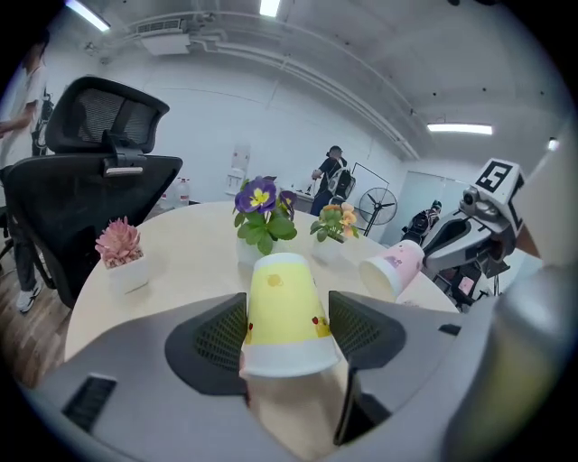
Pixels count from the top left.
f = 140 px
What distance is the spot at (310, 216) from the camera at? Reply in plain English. Judging by eye, the spot at (310, 216) is 0.77 metres from the camera.
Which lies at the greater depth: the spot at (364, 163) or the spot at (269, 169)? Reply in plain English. Of the spot at (364, 163) and the spot at (269, 169), the one farther from the camera is the spot at (364, 163).
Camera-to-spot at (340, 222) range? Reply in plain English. In this image, the depth of the spot at (340, 222) is roughly 0.28 metres.
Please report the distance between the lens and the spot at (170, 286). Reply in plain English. In camera coordinates, the spot at (170, 286) has a depth of 0.14 metres.
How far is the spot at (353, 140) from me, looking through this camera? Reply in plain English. The estimated depth of the spot at (353, 140) from the camera is 2.52 metres.
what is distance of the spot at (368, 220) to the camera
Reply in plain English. In camera coordinates, the spot at (368, 220) has a depth of 2.78 metres.
